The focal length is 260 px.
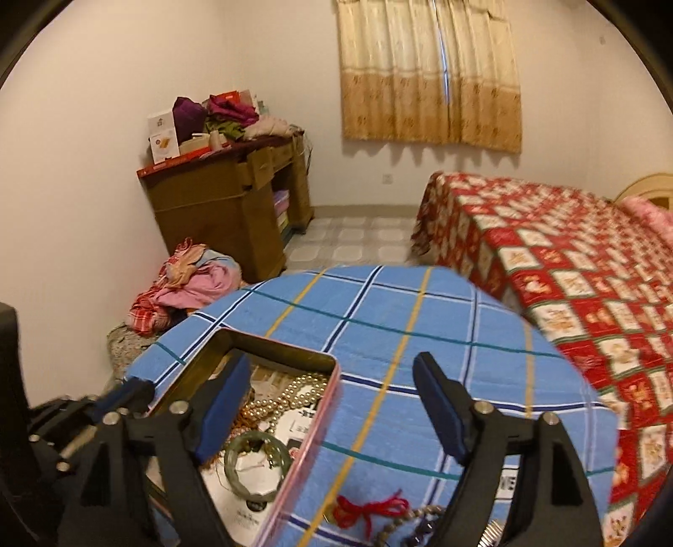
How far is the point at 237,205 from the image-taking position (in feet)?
3.41

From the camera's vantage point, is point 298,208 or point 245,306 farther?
point 298,208

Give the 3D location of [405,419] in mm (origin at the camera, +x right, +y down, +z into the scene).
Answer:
(72, 123, 210)

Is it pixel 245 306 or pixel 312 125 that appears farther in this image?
pixel 312 125

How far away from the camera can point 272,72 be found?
1.50m

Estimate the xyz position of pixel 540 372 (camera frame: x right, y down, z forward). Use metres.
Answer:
(0.238, 0.095, 0.204)

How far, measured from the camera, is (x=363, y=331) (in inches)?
12.09

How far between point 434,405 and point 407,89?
2098 millimetres

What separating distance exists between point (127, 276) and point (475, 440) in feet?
4.48

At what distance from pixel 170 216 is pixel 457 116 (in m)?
2.05

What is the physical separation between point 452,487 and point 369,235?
1.83 meters

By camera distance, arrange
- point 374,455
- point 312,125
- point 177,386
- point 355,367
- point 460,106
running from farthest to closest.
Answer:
point 312,125, point 460,106, point 355,367, point 177,386, point 374,455

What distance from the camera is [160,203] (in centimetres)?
107.5

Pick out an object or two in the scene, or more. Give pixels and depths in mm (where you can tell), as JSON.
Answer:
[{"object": "green bangle", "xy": [258, 463]}, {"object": "wooden cabinet", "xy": [223, 211], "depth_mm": 1062}, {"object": "blue checked bench", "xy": [421, 337], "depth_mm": 285}, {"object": "pearl necklace", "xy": [290, 398]}, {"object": "red quilted bed", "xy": [568, 274]}, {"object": "curtain", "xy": [429, 76], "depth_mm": 1326}]

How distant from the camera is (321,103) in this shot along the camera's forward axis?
165.7 centimetres

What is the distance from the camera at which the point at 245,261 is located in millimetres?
1223

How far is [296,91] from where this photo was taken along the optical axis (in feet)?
5.28

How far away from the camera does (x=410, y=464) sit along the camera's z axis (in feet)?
0.57
